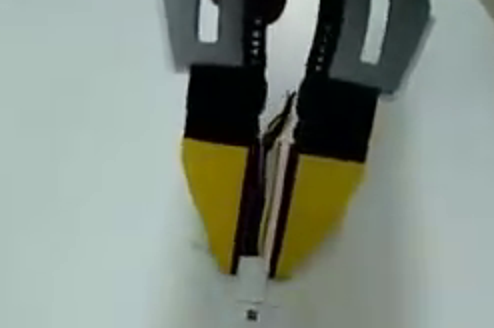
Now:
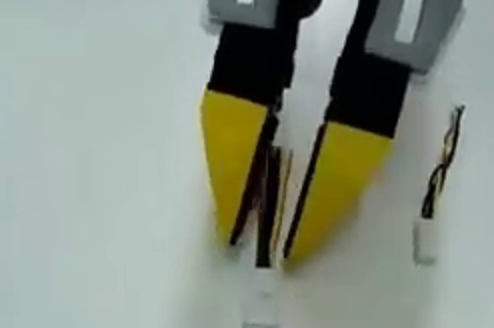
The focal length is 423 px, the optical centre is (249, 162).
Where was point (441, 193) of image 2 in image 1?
hidden
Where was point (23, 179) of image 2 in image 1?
out of view
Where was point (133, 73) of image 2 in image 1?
[15, 73]
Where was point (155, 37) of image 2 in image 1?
[44, 41]
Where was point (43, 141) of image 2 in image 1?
out of view
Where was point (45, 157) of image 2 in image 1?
out of view
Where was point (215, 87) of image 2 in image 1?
moved
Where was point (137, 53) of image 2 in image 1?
[24, 55]
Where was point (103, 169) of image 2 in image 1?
out of view
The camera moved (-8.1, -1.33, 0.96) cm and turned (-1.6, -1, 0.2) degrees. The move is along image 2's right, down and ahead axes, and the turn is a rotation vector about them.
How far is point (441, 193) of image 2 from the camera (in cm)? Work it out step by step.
Same point in image 1: hidden, so can't triangulate
Depth ≈ 17.2 cm
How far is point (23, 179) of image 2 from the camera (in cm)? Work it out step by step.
Same point in image 1: out of view, so can't triangulate
Depth ≈ 18.0 cm
